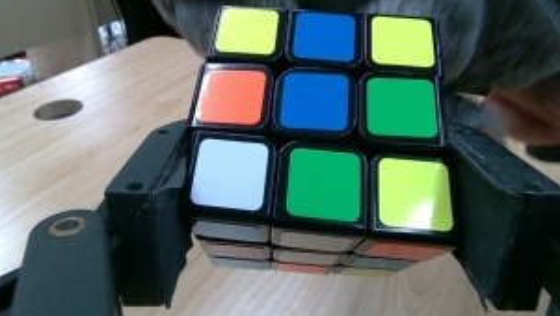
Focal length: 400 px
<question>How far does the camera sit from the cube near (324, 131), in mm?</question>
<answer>Roughly 89 mm</answer>
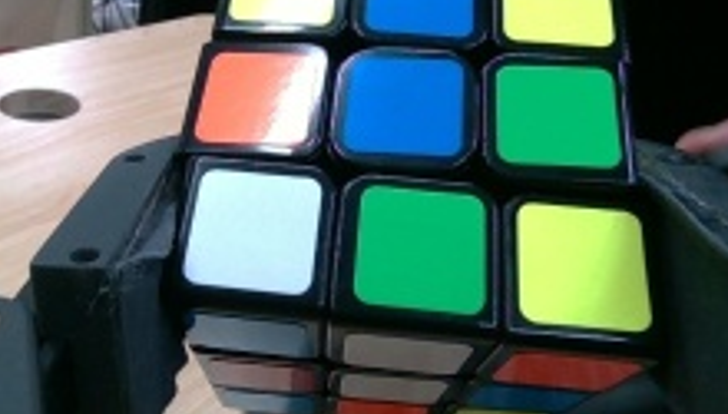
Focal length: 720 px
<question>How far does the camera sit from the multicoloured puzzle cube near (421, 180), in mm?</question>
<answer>Roughly 88 mm</answer>
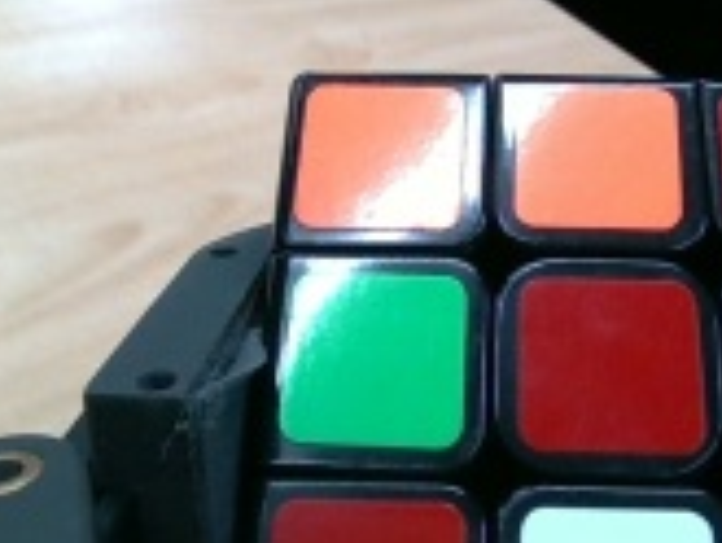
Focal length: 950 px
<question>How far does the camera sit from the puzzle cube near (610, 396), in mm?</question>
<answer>Roughly 87 mm</answer>
